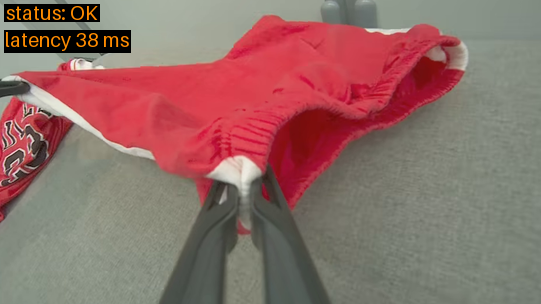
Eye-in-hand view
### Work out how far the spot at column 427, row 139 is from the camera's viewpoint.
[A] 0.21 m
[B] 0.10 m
A

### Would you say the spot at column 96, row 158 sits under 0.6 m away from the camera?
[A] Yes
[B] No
A

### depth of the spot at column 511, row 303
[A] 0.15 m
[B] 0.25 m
A

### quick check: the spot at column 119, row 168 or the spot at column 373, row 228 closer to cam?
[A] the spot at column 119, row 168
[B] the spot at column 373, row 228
B

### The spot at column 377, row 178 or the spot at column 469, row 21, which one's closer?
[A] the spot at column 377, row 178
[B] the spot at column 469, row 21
A

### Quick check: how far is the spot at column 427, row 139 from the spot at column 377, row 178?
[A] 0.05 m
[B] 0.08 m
A

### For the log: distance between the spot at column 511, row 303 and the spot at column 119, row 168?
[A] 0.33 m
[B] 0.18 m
A

